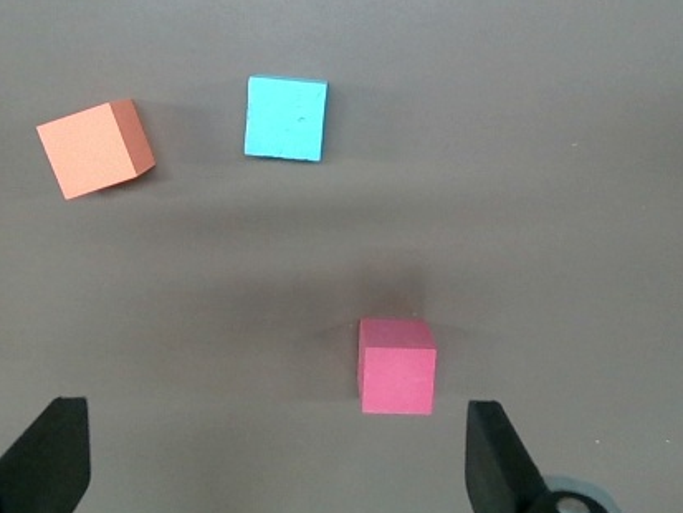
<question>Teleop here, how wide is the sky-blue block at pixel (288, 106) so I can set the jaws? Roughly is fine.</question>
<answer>Somewhere near 2 in.</answer>
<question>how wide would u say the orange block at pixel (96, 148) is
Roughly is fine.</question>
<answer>Roughly 3 in.</answer>
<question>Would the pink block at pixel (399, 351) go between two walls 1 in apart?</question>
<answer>nope</answer>
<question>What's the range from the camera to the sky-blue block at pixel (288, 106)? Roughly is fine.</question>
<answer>Close to 19 in.</answer>
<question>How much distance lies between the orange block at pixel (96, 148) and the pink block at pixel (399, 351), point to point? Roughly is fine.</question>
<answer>My estimate is 11 in.</answer>
